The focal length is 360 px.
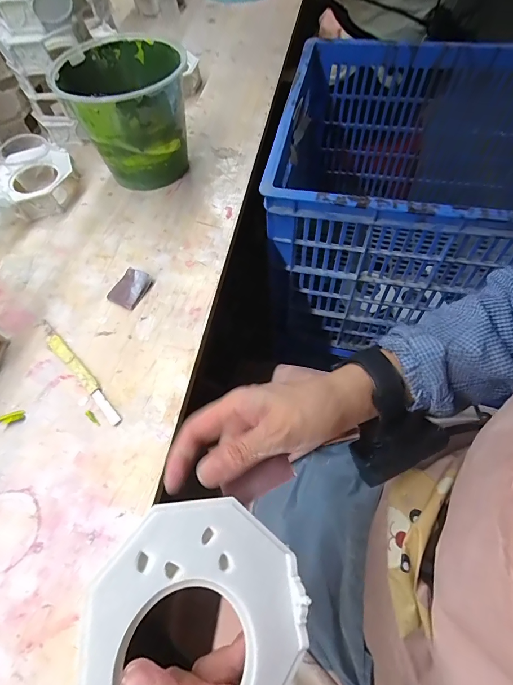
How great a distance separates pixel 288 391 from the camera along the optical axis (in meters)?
0.254

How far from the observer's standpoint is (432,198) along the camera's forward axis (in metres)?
1.005

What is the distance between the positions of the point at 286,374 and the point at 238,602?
0.338 meters

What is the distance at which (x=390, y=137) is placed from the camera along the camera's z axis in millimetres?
841

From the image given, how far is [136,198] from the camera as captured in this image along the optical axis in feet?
1.687

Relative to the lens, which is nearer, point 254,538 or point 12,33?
point 254,538

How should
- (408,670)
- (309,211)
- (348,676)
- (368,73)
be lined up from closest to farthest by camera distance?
(408,670) → (348,676) → (309,211) → (368,73)

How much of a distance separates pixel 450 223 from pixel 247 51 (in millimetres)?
553

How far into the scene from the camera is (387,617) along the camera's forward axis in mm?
284

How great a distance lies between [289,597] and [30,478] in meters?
0.258

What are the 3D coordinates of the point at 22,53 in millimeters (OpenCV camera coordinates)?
(-308, -380, 469)

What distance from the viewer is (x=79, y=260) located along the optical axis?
1.519ft

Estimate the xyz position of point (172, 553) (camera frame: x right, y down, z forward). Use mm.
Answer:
(-47, 119, 200)

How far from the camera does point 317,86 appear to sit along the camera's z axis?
2.427ft

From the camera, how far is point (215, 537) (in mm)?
212

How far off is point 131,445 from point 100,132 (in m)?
0.378

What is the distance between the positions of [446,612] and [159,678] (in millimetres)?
148

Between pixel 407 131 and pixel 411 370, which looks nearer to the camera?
pixel 411 370

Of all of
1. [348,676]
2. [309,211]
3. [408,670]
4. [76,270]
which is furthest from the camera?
[309,211]

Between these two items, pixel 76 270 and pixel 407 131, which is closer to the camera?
pixel 76 270

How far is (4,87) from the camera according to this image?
53.2 cm

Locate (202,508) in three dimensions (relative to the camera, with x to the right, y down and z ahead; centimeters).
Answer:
(-3.3, 10.0, 21.6)

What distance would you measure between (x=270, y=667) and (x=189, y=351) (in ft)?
0.883
